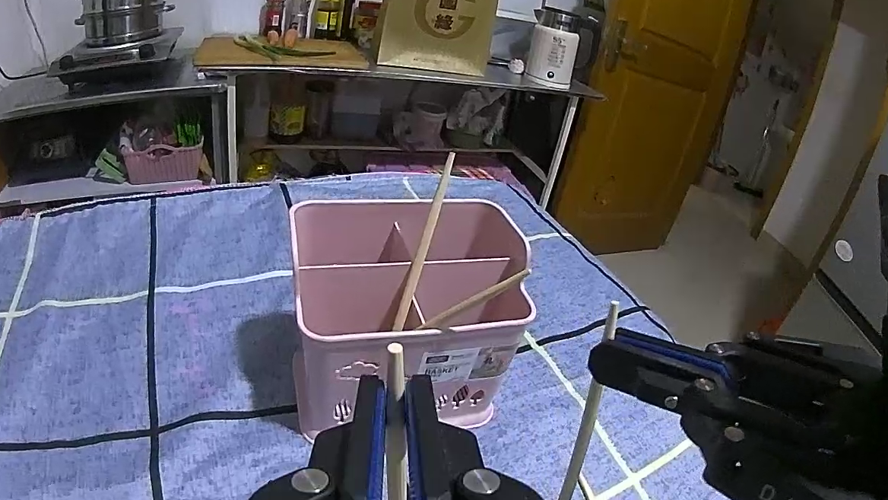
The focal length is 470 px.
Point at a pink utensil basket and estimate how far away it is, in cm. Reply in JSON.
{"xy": [355, 248], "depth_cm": 32.6}
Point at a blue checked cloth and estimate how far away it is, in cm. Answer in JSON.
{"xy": [101, 361], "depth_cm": 32.4}
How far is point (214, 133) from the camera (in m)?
1.07
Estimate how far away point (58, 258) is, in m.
0.41
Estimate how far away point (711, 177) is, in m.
2.96
